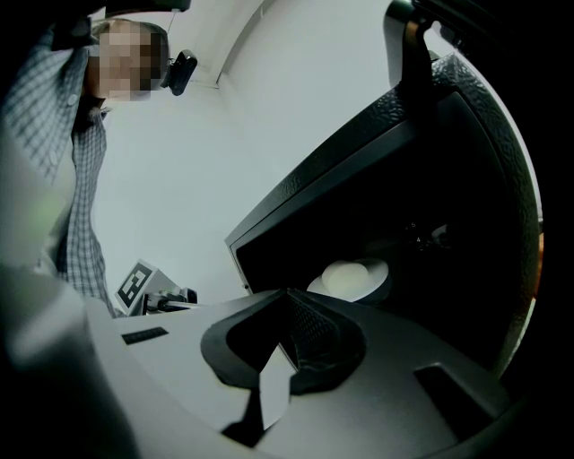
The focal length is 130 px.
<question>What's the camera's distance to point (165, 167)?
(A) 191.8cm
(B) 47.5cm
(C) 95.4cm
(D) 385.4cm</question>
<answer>(B) 47.5cm</answer>
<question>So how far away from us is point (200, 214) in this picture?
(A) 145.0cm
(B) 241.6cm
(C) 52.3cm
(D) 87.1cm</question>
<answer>(C) 52.3cm</answer>
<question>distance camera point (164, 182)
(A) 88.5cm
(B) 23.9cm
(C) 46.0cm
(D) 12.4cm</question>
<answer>(C) 46.0cm</answer>
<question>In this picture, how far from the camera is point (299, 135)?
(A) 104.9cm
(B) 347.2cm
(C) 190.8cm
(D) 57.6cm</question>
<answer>(D) 57.6cm</answer>
